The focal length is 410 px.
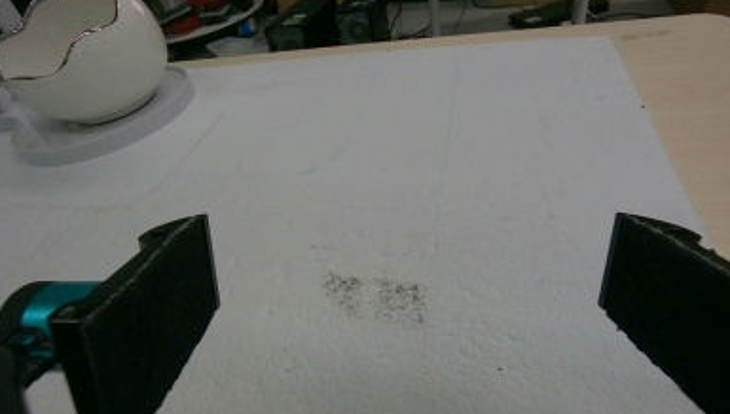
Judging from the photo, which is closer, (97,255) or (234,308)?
(234,308)

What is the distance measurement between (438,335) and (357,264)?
0.185 ft

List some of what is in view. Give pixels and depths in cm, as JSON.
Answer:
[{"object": "white egg-shaped bowl", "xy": [80, 54], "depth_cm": 31.2}]

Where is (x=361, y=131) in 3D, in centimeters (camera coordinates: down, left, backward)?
(-5.5, 0.3, -30.6)

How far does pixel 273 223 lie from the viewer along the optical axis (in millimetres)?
246

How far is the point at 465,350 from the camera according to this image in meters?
0.167

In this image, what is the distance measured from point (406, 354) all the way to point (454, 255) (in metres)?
0.058

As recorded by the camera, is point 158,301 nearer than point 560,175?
Yes

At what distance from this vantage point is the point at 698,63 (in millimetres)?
335

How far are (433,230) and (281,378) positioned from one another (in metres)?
0.105

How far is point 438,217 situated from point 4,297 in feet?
0.836

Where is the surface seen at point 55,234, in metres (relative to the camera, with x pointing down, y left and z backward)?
(0.019, 0.209, -0.276)

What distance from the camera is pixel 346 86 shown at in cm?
37.0

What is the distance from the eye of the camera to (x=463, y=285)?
7.49 inches

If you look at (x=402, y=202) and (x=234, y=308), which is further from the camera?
(x=402, y=202)

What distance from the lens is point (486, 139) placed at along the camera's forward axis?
27.3cm

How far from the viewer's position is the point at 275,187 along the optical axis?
0.273 meters

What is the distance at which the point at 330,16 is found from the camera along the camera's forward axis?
1763 millimetres
